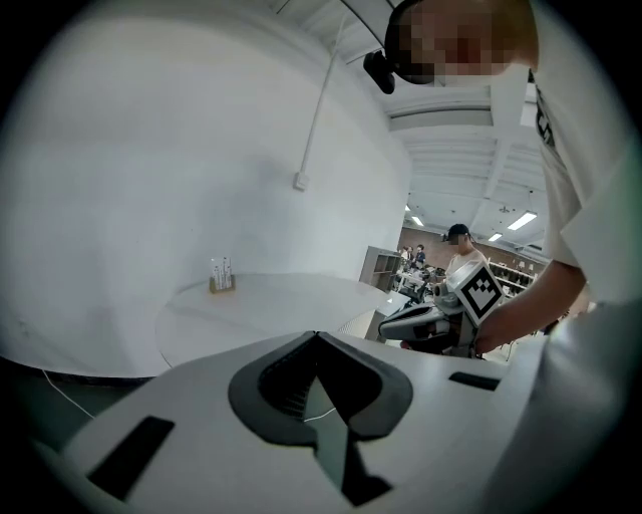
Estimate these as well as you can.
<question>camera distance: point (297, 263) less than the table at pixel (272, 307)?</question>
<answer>No</answer>
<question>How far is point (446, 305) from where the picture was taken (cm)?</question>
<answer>18cm</answer>
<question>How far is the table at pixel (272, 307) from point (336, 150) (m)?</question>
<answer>1.09m</answer>
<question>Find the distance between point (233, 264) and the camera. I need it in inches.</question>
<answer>28in</answer>
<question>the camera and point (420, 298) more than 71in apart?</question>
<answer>Yes</answer>
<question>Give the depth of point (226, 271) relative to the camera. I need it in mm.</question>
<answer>571mm</answer>
